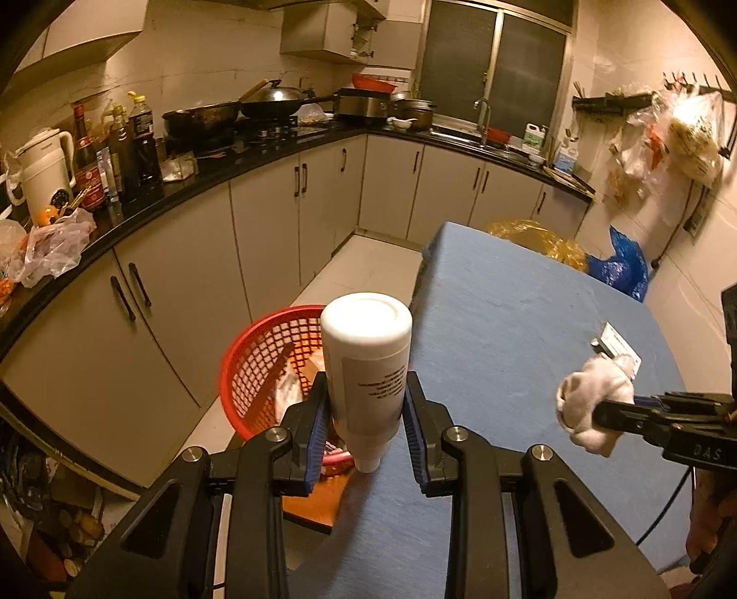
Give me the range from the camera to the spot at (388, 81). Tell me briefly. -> It's roughly 1.64m from the lens.
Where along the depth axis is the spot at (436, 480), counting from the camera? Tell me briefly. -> Close to 0.06m.
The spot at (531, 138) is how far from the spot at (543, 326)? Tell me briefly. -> That's roughly 1.96m.
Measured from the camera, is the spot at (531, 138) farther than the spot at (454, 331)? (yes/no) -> yes
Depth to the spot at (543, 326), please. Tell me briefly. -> 0.40m or so.
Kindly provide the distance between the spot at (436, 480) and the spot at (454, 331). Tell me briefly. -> I'd say 0.32m.
